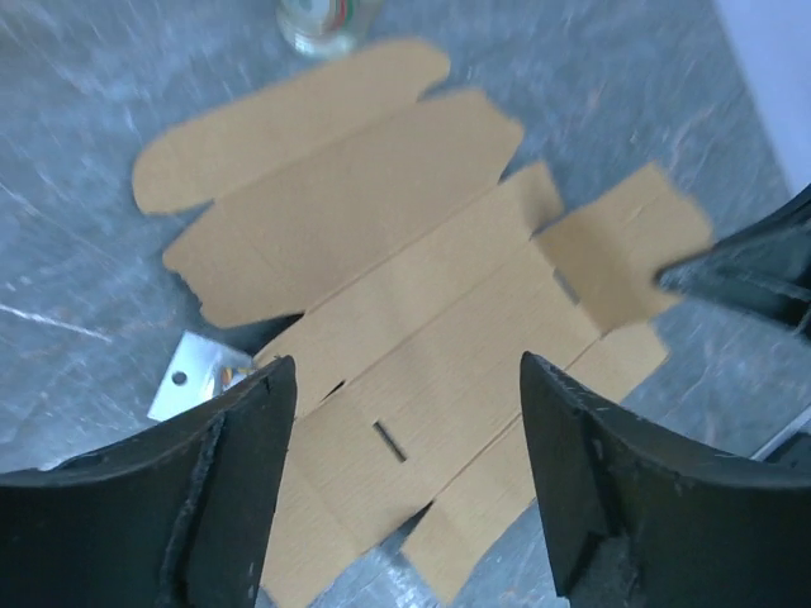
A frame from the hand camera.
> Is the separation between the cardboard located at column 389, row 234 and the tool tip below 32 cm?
yes
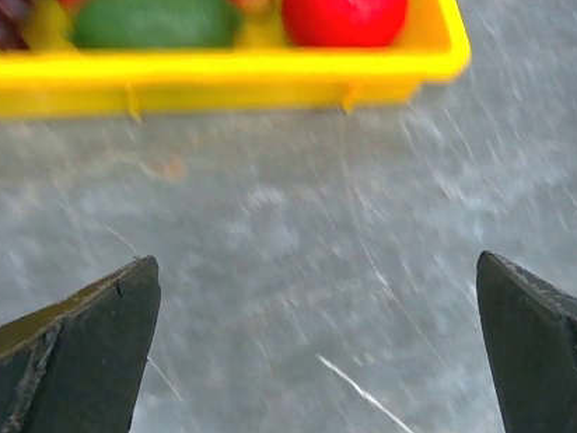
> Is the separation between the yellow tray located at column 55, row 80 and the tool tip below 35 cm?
yes
